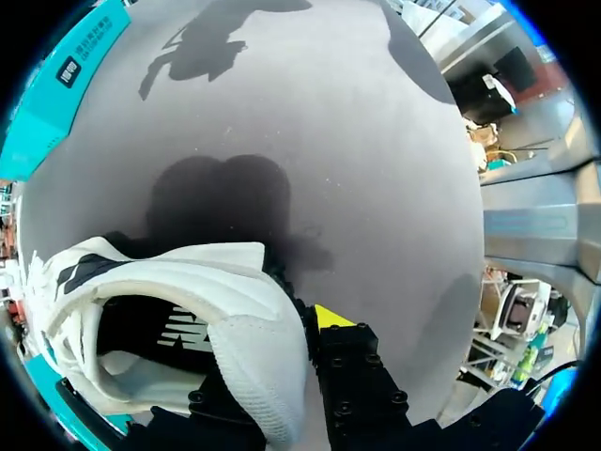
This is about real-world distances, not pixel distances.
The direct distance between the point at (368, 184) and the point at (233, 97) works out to sixteen centimetres.
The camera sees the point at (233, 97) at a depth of sixteen centimetres.
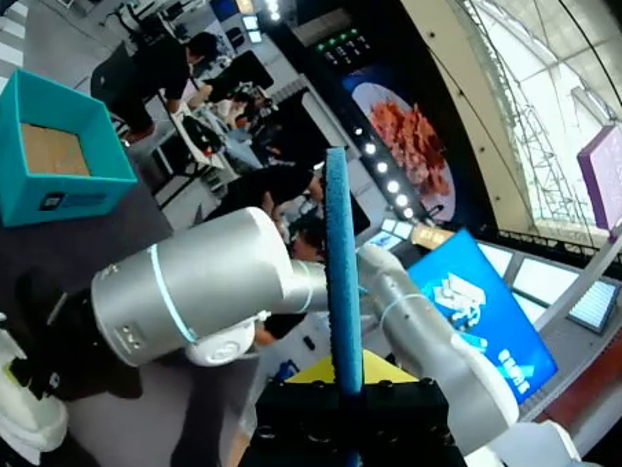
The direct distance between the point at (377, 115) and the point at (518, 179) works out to three hundred twenty-three centimetres.
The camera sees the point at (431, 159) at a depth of five hundred fifty-one centimetres.
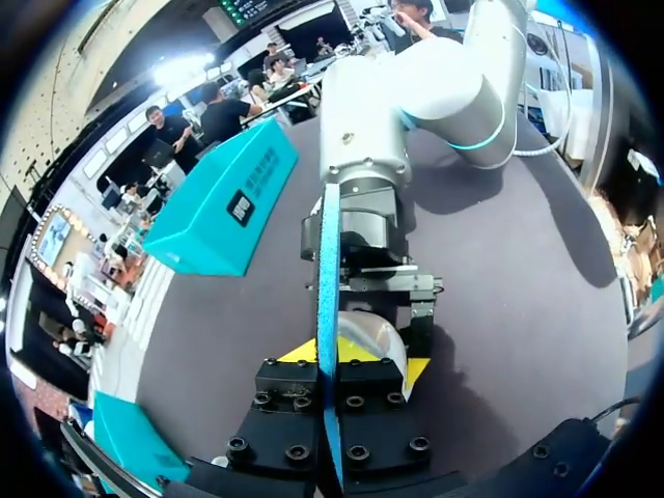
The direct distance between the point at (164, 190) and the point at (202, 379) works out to four hundred ninety-three centimetres.
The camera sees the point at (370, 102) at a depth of eighteen centimetres.
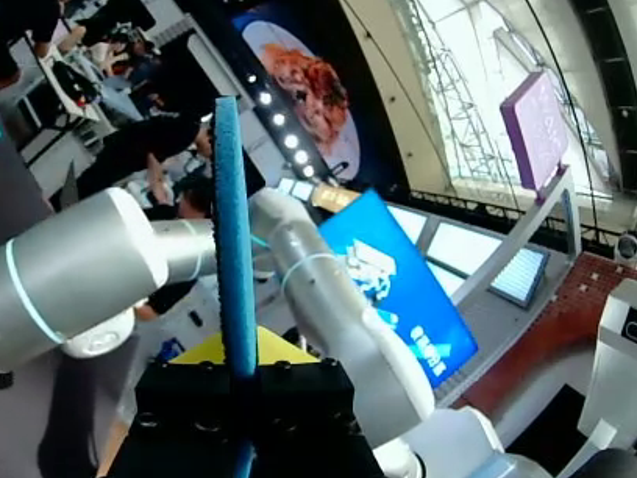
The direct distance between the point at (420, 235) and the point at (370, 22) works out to three hundred sixty centimetres.
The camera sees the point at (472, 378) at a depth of two hundred ten centimetres.
